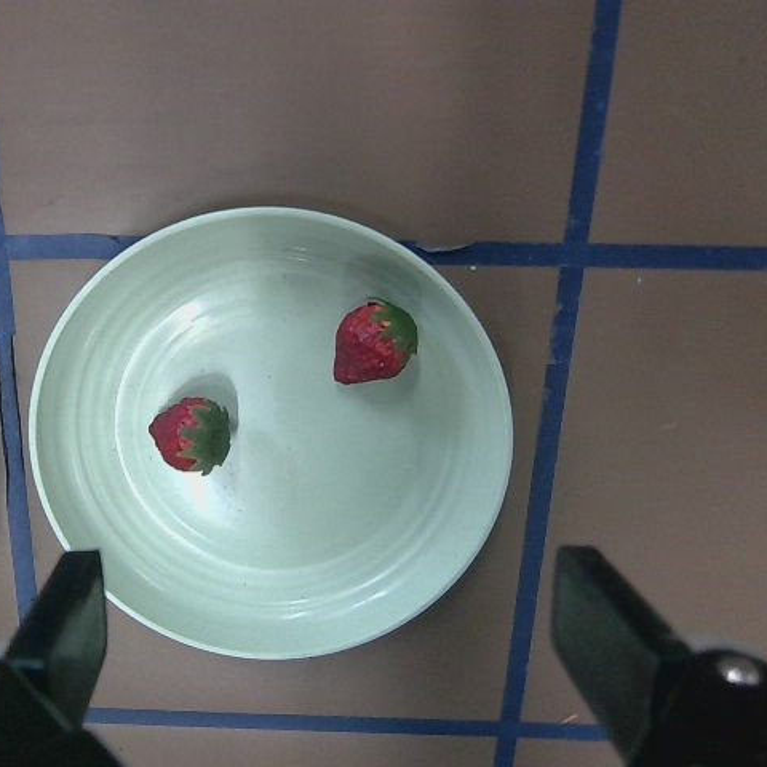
Operator: From the camera's viewpoint, is the gripper to the left of the plate seen at (421, 544)? True or false?
Robot: True
Operator: Would the fingertips stop short of being level with the plate seen at (421, 544) if the gripper moved 400 millimetres the way it points? True or false?
Robot: False
